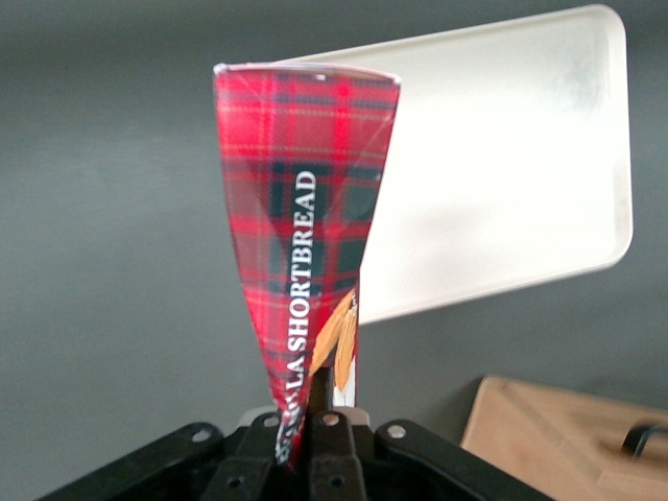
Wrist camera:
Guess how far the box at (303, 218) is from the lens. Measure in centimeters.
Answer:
9 centimeters.
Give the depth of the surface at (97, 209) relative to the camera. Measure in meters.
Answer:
0.38 meters.
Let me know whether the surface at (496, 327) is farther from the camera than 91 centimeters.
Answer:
No.
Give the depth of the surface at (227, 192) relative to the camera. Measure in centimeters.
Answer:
9 centimeters.
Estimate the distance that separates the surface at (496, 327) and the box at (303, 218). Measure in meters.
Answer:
0.42 meters.
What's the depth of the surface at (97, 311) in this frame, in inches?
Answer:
16 inches.
